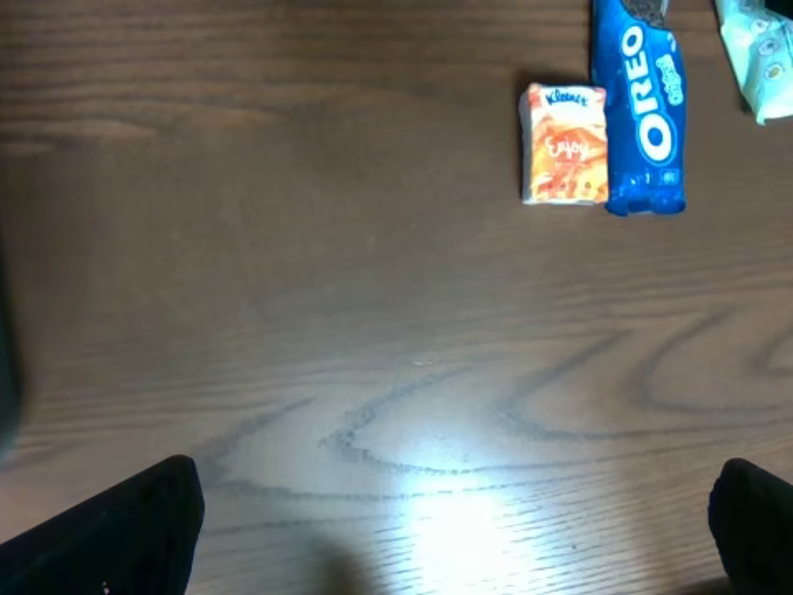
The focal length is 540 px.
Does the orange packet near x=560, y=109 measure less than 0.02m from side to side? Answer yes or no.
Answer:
no
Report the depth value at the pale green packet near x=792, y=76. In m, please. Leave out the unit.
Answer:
0.369
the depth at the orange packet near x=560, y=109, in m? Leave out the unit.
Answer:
0.337
